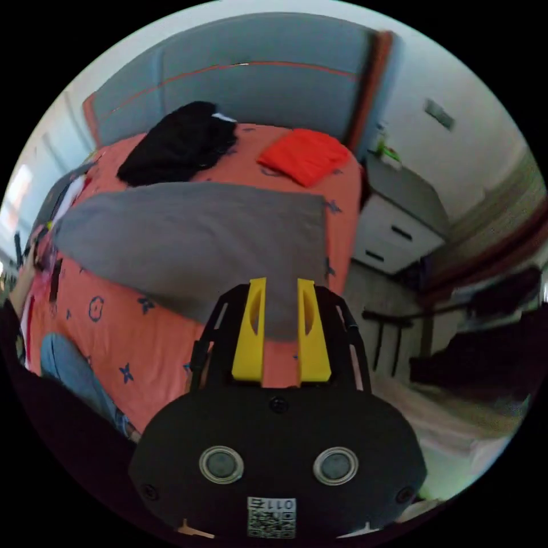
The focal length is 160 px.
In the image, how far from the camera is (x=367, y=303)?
103.0 cm

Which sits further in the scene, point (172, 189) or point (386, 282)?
point (386, 282)

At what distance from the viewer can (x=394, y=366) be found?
32.99 inches

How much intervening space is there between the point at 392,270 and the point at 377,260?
0.574 feet

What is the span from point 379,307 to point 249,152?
122.5 cm

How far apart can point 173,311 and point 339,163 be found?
67.3 centimetres

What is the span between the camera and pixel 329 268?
334 millimetres

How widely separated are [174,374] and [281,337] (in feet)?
0.736

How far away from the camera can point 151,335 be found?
0.264 m

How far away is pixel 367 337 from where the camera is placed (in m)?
0.934

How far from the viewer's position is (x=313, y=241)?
346 millimetres

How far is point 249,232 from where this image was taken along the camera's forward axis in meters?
0.342

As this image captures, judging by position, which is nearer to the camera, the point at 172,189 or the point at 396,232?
the point at 172,189

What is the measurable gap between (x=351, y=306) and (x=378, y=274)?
38.2 cm

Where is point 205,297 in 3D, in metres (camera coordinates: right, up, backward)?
(-0.136, -0.037, -0.294)

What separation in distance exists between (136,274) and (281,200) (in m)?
0.405

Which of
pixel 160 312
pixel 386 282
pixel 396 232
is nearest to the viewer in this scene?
pixel 160 312

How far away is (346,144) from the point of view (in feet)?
1.784

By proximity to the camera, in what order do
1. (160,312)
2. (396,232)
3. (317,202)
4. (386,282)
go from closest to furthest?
(160,312), (317,202), (396,232), (386,282)

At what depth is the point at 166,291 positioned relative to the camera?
291 mm

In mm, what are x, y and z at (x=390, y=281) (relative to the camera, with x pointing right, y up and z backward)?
(941, -18, -1098)

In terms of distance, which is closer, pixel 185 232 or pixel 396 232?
pixel 185 232

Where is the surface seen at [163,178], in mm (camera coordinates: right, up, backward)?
(-350, 316, -370)
